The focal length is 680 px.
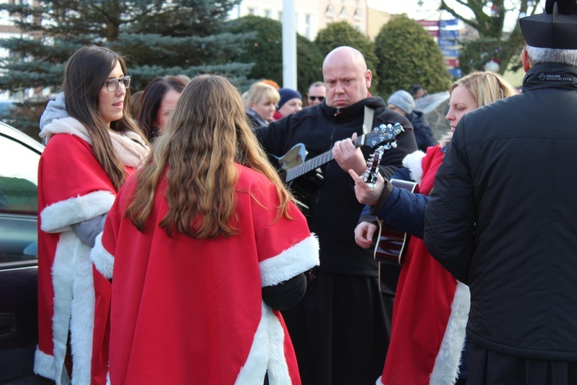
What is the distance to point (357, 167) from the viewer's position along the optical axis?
11.7 ft

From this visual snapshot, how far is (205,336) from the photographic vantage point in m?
2.50

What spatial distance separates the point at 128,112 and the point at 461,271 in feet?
7.31

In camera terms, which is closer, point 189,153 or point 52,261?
point 189,153

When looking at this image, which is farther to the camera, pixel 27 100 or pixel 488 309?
pixel 27 100

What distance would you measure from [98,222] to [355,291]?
165cm

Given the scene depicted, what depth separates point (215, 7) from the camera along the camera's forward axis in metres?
10.9

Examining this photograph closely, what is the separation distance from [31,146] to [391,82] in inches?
727

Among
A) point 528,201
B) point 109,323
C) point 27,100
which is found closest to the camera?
point 528,201

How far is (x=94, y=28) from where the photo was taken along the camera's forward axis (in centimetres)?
1102

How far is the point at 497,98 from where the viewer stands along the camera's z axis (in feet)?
10.8

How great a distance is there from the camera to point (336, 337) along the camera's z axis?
13.7 feet

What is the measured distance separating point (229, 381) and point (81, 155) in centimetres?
136

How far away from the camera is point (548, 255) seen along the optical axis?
2.23 m

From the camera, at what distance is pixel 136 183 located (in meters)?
2.60

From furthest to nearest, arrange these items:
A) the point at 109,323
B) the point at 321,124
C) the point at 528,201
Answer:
the point at 321,124
the point at 109,323
the point at 528,201

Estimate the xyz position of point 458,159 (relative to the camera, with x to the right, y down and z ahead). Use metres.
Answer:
(0.60, -0.12, 2.41)

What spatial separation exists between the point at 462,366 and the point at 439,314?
0.89ft

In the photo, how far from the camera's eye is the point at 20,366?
312cm

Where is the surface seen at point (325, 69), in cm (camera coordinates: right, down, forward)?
(24, -79, 436)

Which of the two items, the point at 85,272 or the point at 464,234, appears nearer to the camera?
the point at 464,234

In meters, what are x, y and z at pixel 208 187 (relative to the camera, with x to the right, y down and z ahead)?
(-0.28, -0.02, 2.40)

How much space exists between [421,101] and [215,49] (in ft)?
15.9
